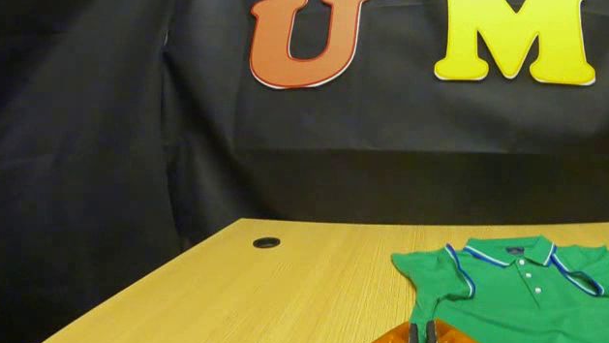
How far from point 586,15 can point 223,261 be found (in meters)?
0.93

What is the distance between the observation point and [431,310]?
0.967 feet

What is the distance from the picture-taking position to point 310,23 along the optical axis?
2.168ft

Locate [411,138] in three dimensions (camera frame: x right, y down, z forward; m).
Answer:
(0.209, -0.078, 0.590)

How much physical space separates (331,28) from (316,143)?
0.983 feet

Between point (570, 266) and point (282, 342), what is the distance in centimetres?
41.0

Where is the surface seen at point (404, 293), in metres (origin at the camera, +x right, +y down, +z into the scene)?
(0.119, 0.177, 0.353)

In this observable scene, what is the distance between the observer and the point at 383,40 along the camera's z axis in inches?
23.36

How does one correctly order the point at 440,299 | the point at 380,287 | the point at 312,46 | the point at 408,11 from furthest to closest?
1. the point at 312,46
2. the point at 408,11
3. the point at 380,287
4. the point at 440,299

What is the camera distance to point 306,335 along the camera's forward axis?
297 millimetres

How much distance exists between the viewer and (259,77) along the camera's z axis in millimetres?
722

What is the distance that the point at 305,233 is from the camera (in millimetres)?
625

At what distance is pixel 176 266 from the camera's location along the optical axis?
498mm

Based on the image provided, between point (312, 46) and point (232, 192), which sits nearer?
point (312, 46)

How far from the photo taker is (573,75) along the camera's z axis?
422mm

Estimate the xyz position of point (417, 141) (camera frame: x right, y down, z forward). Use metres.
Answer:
(0.222, -0.069, 0.585)

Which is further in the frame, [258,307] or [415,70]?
[415,70]

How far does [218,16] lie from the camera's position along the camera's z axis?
733 mm

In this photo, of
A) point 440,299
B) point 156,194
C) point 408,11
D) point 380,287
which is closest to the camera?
point 440,299

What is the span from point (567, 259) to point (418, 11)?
24.46 inches

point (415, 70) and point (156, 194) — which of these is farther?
point (156, 194)

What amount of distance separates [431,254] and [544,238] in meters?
0.21

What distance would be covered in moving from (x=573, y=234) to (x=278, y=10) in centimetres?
88.5
